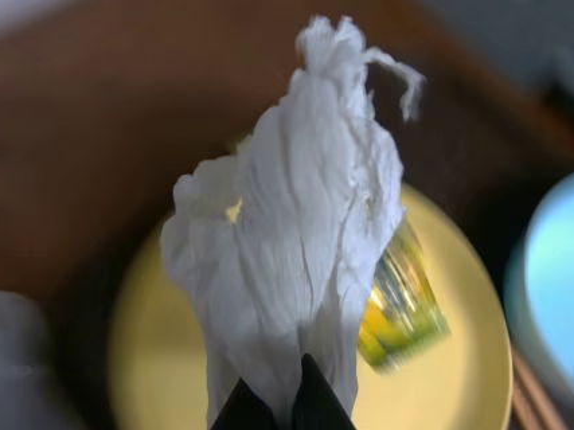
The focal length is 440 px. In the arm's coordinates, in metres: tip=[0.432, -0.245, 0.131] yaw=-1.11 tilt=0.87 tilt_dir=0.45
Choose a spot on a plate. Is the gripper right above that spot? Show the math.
Plate: at (432, 406)
Going straight down, the gripper lands at: (270, 397)
Offset right in the image ~ 0.080 m
Offset up in the image ~ -0.003 m
Image right, in the arm's axes = (cos(yaw), sin(yaw)) = (cos(-1.11), sin(-1.11)) = (0.445, -0.896)
Image up, in the arm's axes = (-sin(yaw), cos(yaw)) = (0.896, 0.445)
Move = offset right * image right + offset up * image up = 0.080 * (0.445, -0.896) + (-0.003) * (0.896, 0.445) = (0.033, -0.073) m
New position = tip + move = (0.432, -0.245) + (0.033, -0.073) = (0.465, -0.318) m
Length of the move = sqrt(0.033**2 + (-0.073)**2) = 0.080 m
Lined up (within 0.02 m)? 0.080 >= 0.02, so no
